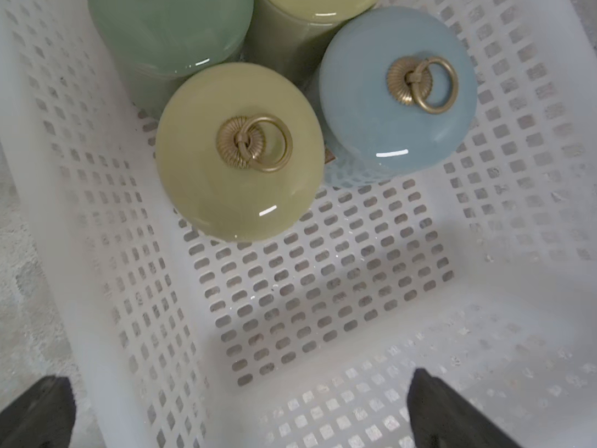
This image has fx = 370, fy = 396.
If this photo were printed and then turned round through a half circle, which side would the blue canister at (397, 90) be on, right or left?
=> Left
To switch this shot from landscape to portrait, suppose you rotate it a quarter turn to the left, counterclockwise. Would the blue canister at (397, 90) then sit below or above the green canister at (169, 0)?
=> Above
